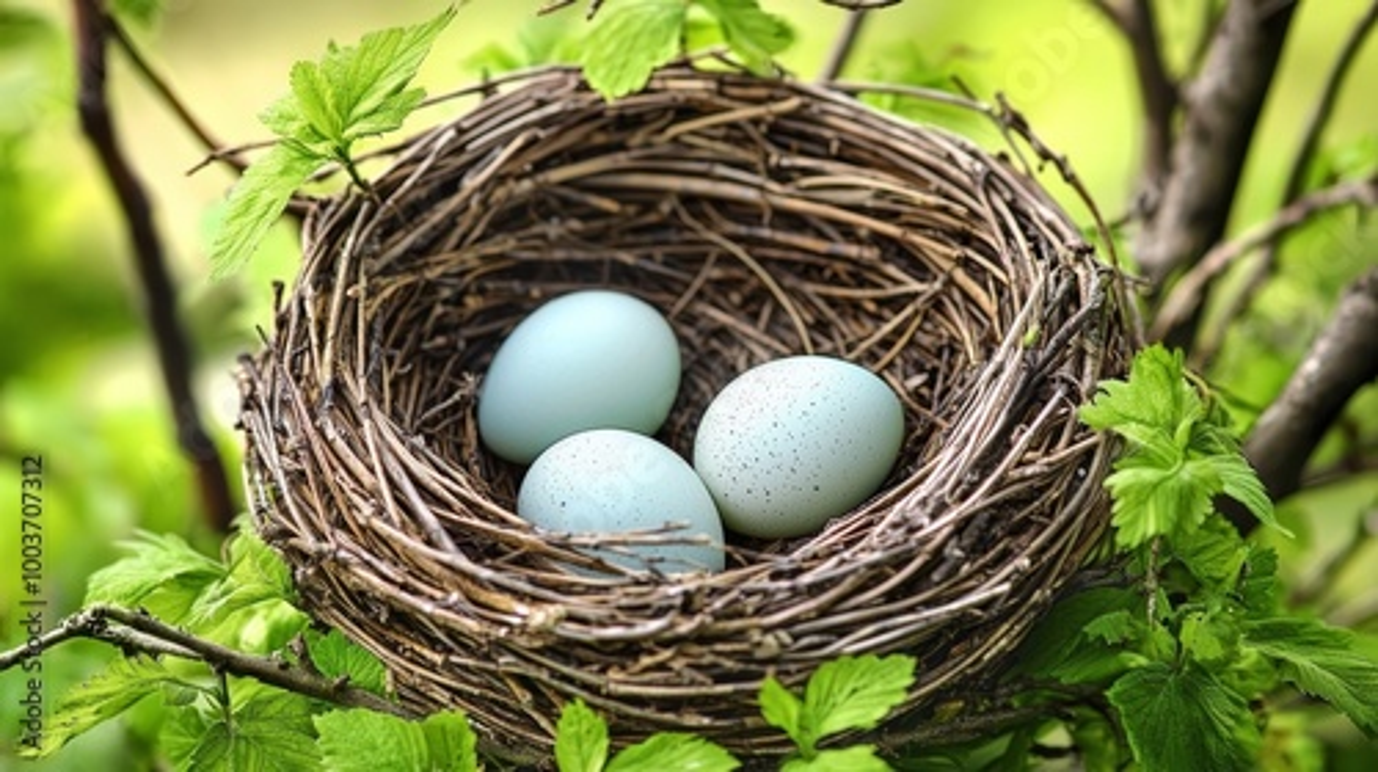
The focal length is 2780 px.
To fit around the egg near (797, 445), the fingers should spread 2.1 cm.
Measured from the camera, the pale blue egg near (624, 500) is 34.5 cm away.
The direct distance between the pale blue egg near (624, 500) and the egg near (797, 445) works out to 2.6 cm.
